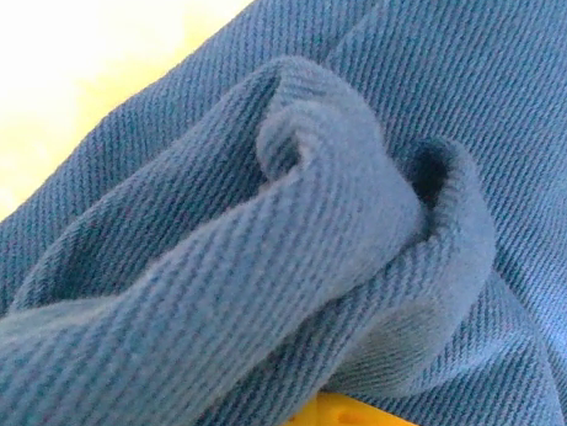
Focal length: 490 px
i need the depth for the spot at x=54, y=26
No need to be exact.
9 centimeters
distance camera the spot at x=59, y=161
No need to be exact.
9 centimeters
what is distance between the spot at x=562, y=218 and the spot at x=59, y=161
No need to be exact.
11 centimeters
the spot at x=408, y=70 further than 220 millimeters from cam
no
